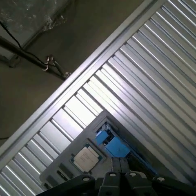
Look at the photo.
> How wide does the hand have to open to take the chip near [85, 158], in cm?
Just about 4.8 cm.
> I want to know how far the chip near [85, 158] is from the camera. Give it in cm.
It's 32.7 cm away.
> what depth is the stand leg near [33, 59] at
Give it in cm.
Depth: 42.6 cm.
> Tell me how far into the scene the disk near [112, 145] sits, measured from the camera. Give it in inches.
The disk near [112, 145] sits about 7.6 in away.
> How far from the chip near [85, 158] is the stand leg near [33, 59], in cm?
Estimated: 29.0 cm.
